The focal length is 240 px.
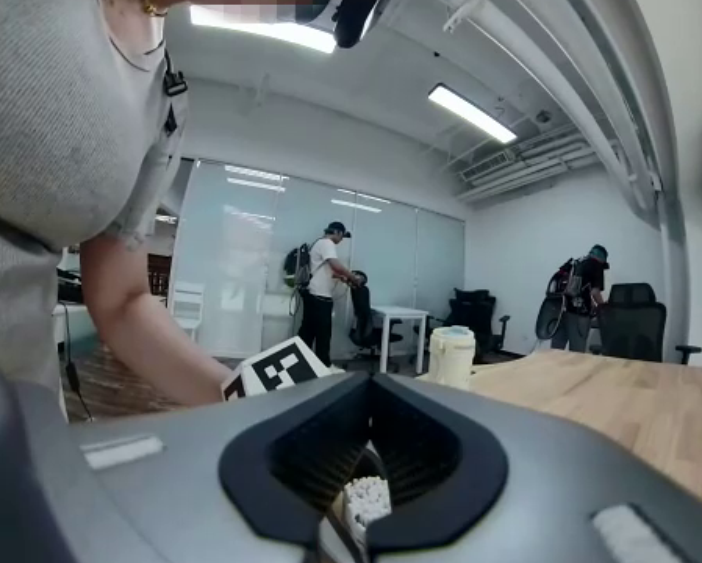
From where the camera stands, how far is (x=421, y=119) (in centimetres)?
279.6

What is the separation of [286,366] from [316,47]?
232.4cm

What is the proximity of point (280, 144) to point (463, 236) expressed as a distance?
11.283 ft

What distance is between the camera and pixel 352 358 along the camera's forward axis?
323.6 centimetres

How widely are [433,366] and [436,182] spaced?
400.7 centimetres

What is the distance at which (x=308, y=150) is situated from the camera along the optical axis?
295.8cm

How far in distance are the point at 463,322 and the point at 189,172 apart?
3819mm

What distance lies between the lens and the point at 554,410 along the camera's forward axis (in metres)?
0.393

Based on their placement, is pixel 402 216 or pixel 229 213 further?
pixel 402 216

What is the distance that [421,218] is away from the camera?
3.648 m

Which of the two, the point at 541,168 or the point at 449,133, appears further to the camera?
the point at 449,133

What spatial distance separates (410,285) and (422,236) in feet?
2.721

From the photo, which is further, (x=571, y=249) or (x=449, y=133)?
(x=449, y=133)

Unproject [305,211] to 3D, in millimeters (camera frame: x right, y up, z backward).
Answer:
(-613, 917, -3037)

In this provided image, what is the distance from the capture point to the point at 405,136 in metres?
3.454

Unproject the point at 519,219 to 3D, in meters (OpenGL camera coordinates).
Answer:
(2.644, 0.936, -3.078)

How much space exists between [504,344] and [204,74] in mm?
5823

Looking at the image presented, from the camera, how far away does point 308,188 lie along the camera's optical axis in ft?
9.958

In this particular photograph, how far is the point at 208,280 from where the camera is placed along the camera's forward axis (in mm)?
2693

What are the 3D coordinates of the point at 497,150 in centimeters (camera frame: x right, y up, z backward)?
(223.4, 198.3, -287.3)

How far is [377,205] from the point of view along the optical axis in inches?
132.53
